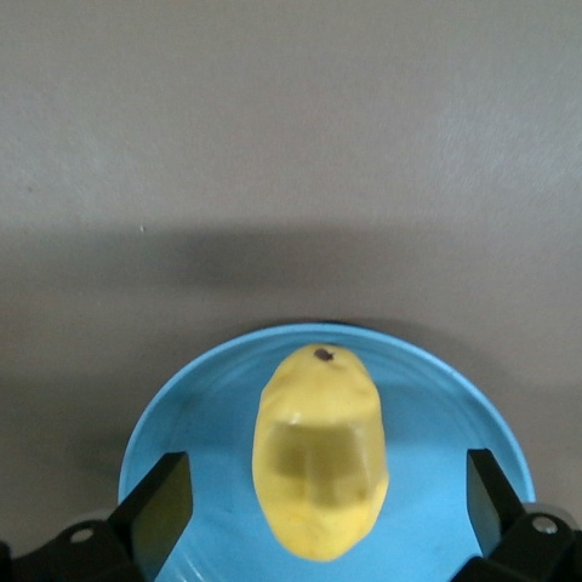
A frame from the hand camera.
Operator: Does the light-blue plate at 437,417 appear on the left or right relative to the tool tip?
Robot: Right
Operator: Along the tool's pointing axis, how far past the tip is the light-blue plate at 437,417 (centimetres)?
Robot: ~5.2 centimetres
